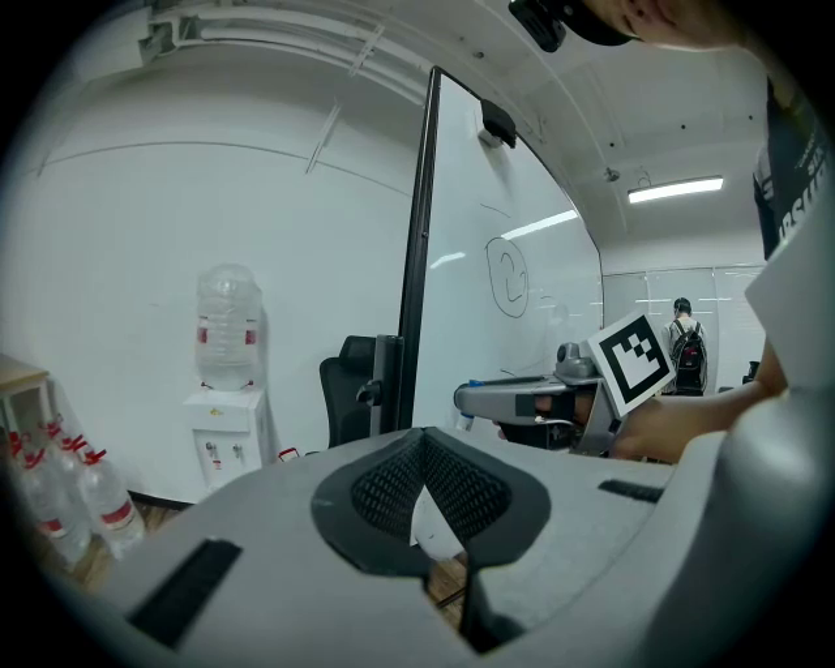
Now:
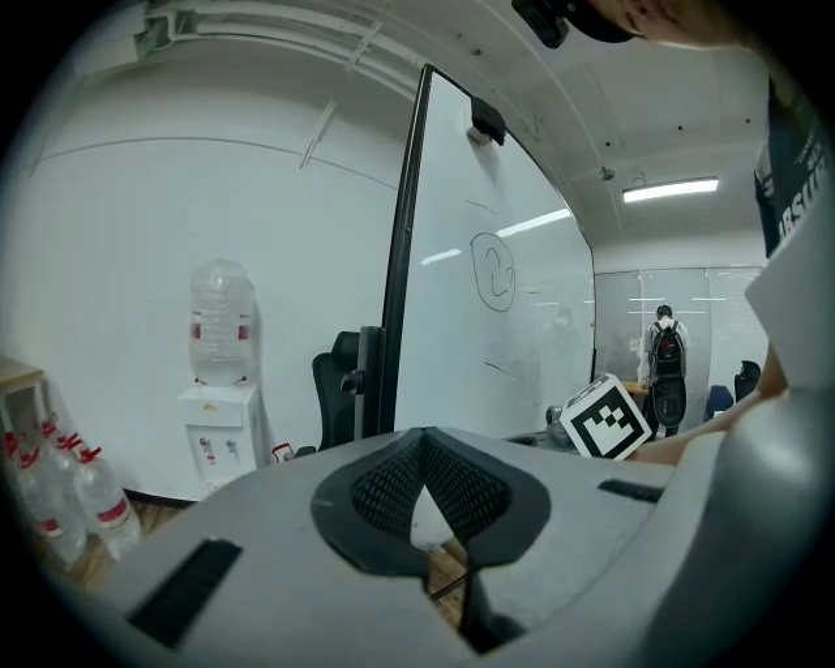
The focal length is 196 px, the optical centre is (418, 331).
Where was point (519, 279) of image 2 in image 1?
[532, 284]
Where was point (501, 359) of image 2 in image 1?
[515, 365]
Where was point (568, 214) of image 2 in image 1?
[575, 215]
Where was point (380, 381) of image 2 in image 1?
[398, 392]
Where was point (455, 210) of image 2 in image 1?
[470, 215]
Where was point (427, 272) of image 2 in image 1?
[442, 277]
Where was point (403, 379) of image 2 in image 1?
[420, 388]
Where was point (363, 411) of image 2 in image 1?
[380, 423]
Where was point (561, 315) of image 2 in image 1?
[571, 318]
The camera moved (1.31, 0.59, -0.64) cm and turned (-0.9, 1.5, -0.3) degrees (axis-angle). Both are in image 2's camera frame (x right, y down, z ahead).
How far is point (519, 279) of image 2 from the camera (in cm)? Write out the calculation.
Same point in image 1: (532, 284)
Lens distortion: too large to triangulate
Estimated depth ≈ 35.2 cm
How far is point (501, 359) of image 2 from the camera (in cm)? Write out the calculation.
Same point in image 1: (515, 365)
Lens distortion: small
With the camera's turn undone = (515, 365) rotated by (0.9, -1.5, 0.3) degrees = (508, 362)
Disparity in x = 508 − 501 = 7 px, too small to triangulate
Estimated depth ≈ 32.4 cm
